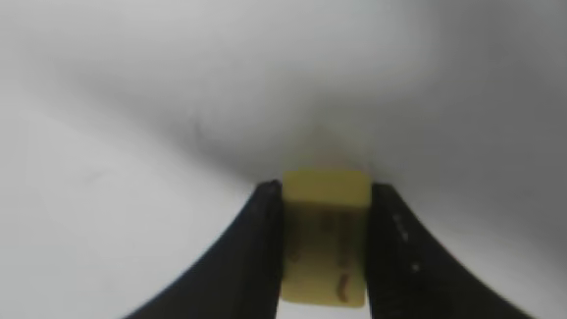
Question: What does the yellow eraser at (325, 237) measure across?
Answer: 1.9 centimeters

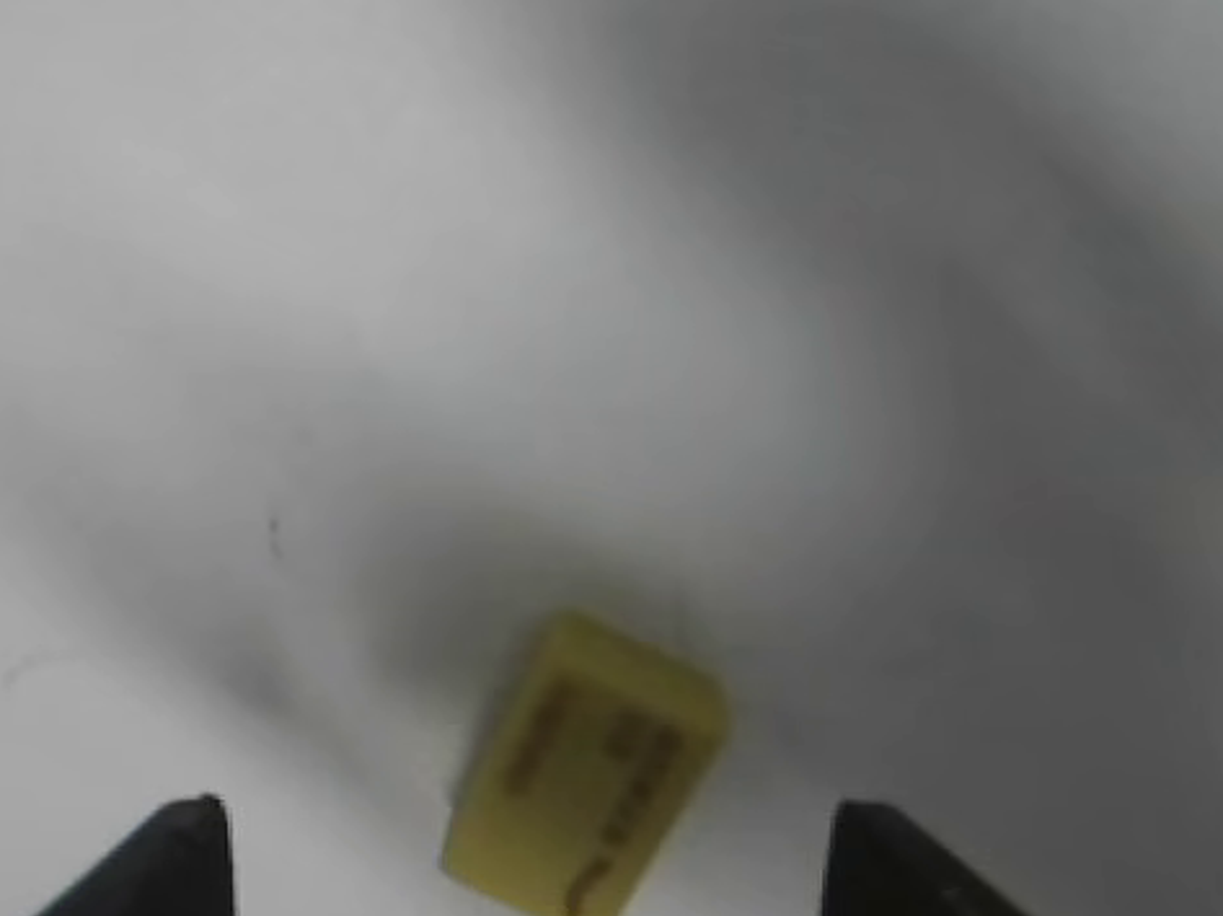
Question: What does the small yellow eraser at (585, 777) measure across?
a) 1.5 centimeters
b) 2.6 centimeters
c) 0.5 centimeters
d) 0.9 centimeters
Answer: b

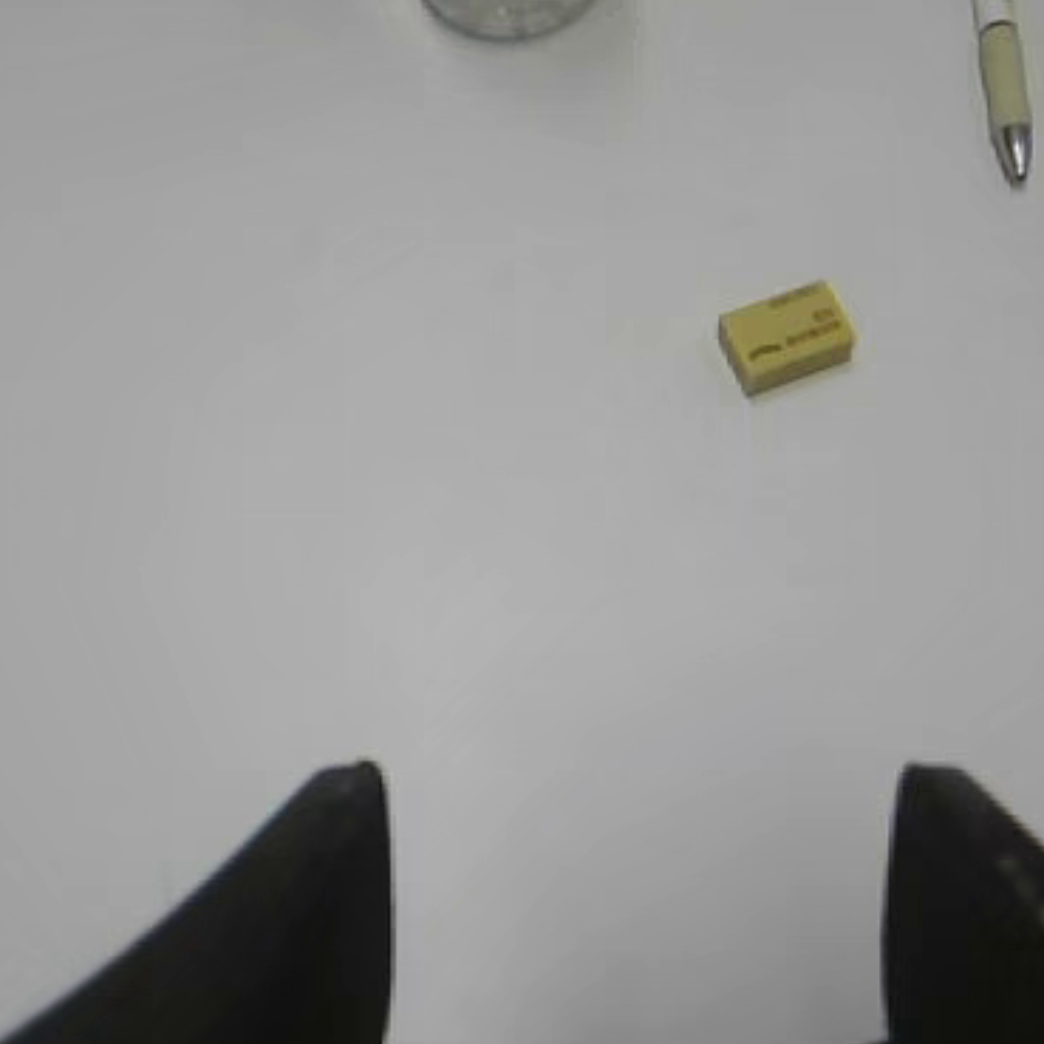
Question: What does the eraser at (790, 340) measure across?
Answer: 2.3 centimeters

